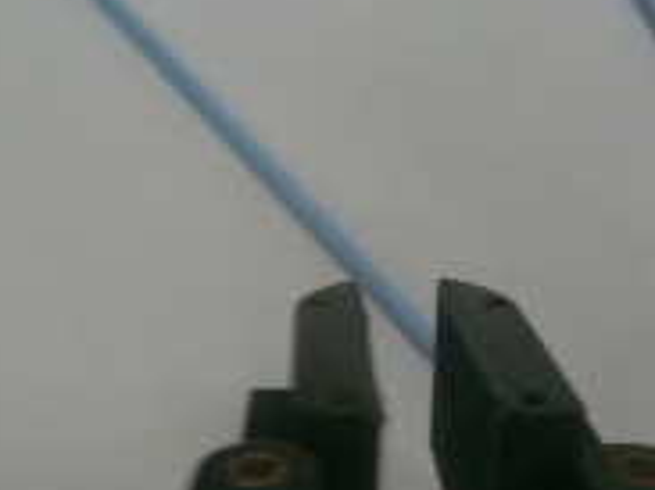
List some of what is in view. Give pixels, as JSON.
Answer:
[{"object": "thin wire", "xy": [288, 184]}]

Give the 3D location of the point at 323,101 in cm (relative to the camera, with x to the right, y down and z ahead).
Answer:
(-0.1, -3.5, 19.6)

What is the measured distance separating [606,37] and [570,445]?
0.14 m

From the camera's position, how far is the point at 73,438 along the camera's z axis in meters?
0.17

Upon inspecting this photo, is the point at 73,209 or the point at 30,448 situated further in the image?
the point at 73,209

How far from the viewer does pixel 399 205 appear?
180 millimetres

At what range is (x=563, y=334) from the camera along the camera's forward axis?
0.16m

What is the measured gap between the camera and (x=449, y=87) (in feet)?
0.63

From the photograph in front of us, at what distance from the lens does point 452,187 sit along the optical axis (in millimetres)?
180

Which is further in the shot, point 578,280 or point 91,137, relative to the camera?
point 91,137

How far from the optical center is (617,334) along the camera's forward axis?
0.16 m

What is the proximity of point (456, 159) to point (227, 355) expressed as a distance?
6.9 centimetres

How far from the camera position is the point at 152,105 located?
0.668 feet

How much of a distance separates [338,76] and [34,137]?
0.08 m

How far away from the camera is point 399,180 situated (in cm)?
18.3

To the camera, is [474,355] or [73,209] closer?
[474,355]

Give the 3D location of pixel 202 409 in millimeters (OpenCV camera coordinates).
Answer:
(-27, 36, 166)
